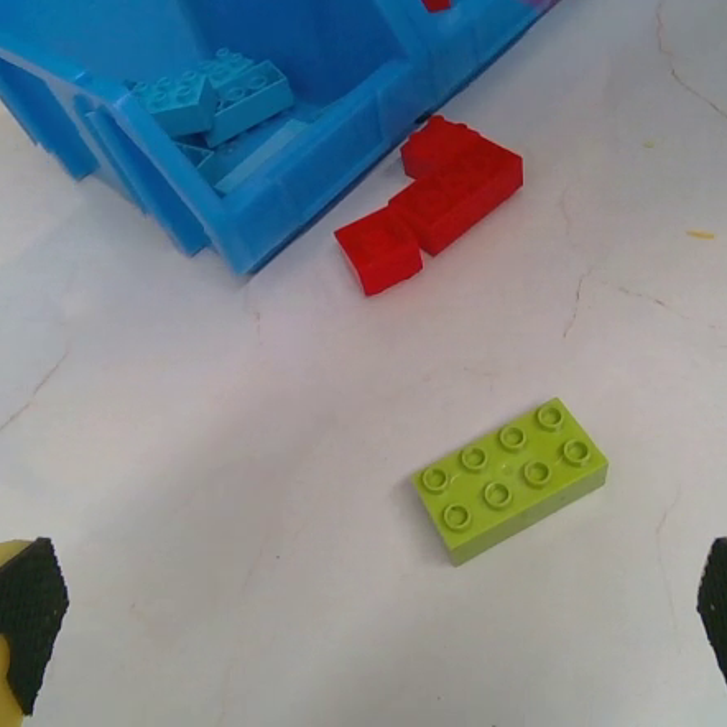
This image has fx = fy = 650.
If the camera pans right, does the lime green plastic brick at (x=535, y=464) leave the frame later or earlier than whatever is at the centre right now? later
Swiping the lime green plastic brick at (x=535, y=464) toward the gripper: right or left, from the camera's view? left
